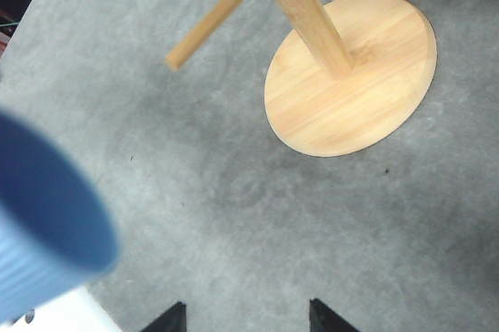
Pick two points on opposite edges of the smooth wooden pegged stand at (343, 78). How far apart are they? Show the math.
Physical size ≈ 14.9 cm
Edge pixels: (266, 78), (432, 78)
Size in pixels = 432 - 266 = 166 px
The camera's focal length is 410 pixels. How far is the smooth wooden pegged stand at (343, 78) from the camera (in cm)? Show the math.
Depth = focal length × physical size / size in pixels = 410 × 14.9 / 166 = 36.8 cm
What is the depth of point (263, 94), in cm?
40.7
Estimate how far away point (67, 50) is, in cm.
64.4
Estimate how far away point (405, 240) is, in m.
0.298
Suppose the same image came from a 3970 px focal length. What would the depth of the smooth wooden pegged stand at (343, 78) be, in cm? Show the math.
Depth = focal length × physical size / size in pixels = 3970 × 14.9 / 166 = 356.3 cm
